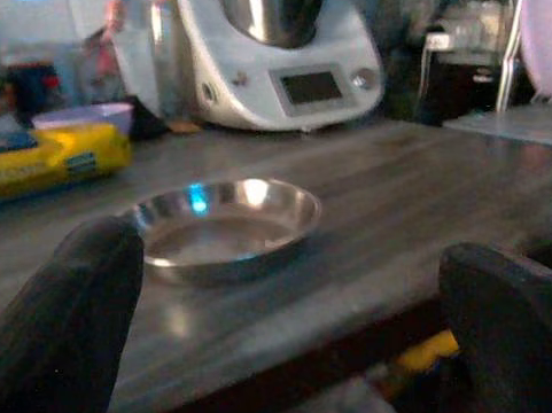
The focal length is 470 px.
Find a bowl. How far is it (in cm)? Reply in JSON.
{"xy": [114, 113], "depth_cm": 71.5}
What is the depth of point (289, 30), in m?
0.704
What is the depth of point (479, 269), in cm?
8.7
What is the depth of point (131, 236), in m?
0.092
